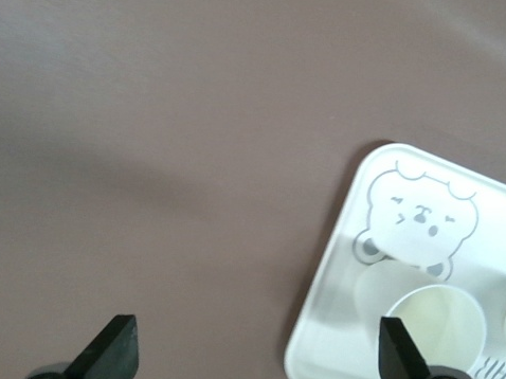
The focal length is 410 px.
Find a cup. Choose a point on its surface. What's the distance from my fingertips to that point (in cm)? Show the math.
Where the fingertips would meet: at (258, 338), depth ≈ 16.4 cm
Cup: at (441, 316), depth ≈ 31.4 cm
Forward = object depth − fingertip depth = 31.4 − 16.4 = 15.0 cm
Right of the fingertips ≈ 13.2 cm
Down from the fingertips ≈ 4.0 cm
Straight-line distance = √(forward² + right² + down²) = √(15.0² + 13.2² + 4.0²) = 20.4 cm
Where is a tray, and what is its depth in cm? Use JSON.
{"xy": [500, 242], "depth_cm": 35.5}
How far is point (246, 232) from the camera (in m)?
0.329
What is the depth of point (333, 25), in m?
0.317
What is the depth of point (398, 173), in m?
0.334
